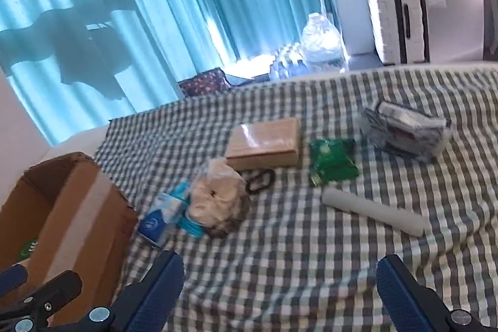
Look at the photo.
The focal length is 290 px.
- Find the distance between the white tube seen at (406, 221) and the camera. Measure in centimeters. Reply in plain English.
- Relative to the camera, the white tube seen at (406, 221) sits at a depth of 30.2 cm.
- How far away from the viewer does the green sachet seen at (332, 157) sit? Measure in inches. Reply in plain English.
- Seen from the camera, the green sachet seen at (332, 157) lies at a depth of 14.7 in.
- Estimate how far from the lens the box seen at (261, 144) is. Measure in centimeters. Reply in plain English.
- From where the picture was taken, the box seen at (261, 144) is about 41.4 cm away.
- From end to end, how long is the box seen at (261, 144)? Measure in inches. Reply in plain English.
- The overall length of the box seen at (261, 144) works out to 4.3 in.
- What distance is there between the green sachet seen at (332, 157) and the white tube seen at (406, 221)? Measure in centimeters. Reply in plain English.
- The distance of the green sachet seen at (332, 157) from the white tube seen at (406, 221) is about 12.6 cm.
